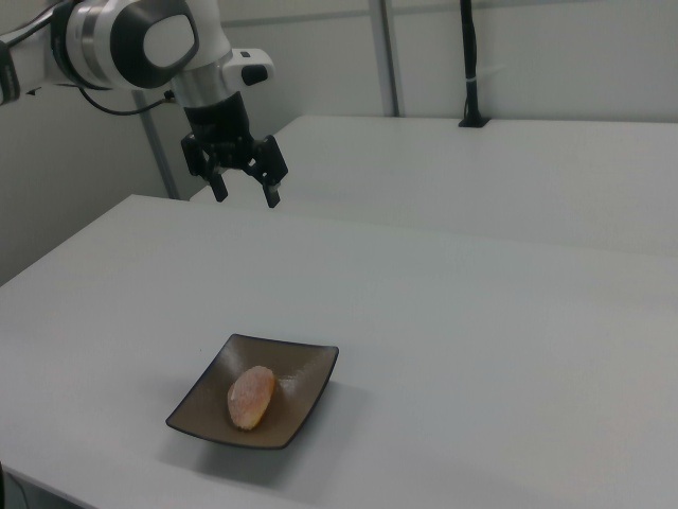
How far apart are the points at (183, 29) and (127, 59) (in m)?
0.074
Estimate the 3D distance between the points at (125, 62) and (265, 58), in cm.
19.2
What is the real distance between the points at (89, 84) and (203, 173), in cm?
21.9
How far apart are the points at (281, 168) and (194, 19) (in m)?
0.220
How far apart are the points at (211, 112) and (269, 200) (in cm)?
14.8
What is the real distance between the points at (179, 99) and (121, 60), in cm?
13.3
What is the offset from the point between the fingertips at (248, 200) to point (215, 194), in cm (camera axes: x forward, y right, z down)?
0.5, -4.8, -1.0
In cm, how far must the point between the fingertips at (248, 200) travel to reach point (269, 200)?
5.1
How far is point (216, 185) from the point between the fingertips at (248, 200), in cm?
5.1
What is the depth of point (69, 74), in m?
0.721
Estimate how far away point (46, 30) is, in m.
0.702
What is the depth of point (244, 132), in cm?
83.6
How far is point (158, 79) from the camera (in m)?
0.696
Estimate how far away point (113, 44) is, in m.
0.656
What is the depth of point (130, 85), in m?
0.690
